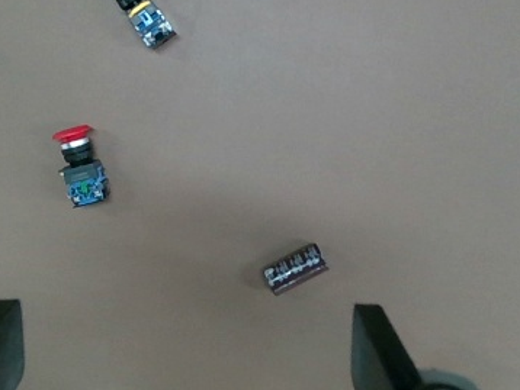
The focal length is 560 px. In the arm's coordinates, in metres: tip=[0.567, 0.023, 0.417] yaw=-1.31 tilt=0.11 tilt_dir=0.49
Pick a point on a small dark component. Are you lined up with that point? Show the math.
Small dark component: at (302, 264)
Going straight down, the gripper lands at: (227, 169)
Error right in the picture ~ 0.075 m
Error up in the picture ~ -0.096 m
Picture right, in the arm's axes = (cos(yaw), sin(yaw)) = (cos(-1.31), sin(-1.31)) = (0.258, -0.966)
Picture up, in the arm's axes = (-sin(yaw), cos(yaw)) = (0.966, 0.258)
Move = error right * picture right + error up * picture up = 0.075 * (0.258, -0.966) + (-0.096) * (0.966, 0.258) = (-0.073, -0.097) m
New position = tip + move = (0.567, 0.023) + (-0.073, -0.097) = (0.494, -0.074) m
Distance to move = sqrt((-0.073)**2 + (-0.097)**2) = 0.121 m
Lined up (within 0.02 m)? 0.121 >= 0.02, so no
